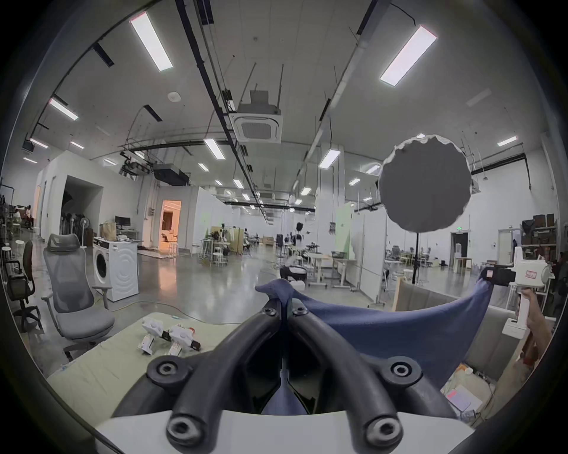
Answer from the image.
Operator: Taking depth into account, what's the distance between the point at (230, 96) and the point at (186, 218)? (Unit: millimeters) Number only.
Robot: 5248
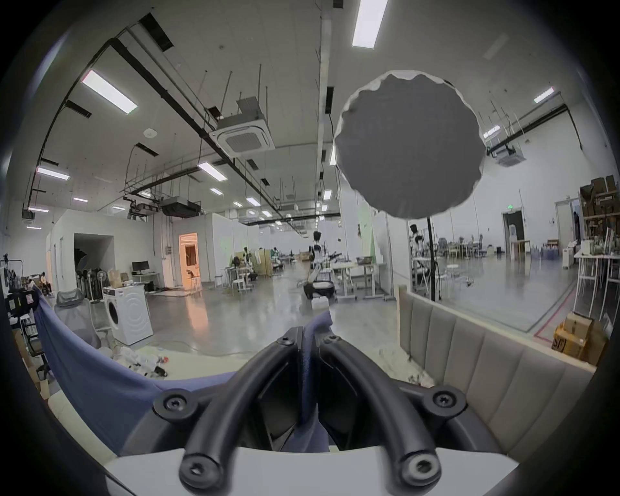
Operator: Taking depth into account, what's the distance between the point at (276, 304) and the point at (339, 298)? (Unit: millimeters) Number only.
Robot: 1462
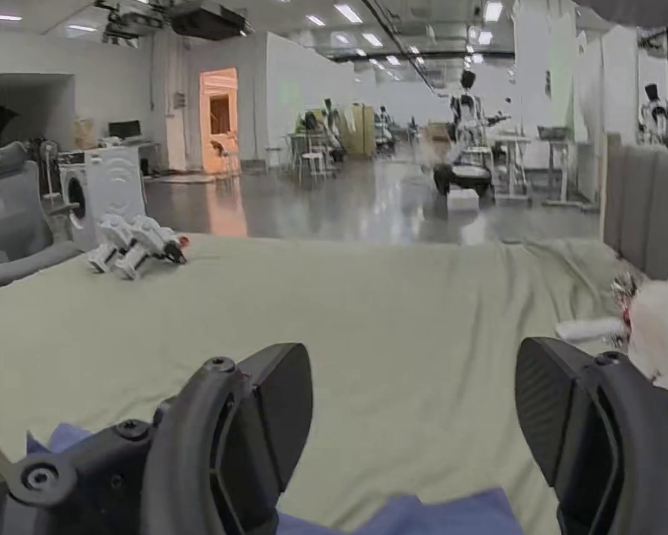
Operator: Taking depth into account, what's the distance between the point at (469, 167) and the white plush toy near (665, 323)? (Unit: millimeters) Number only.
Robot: 3941
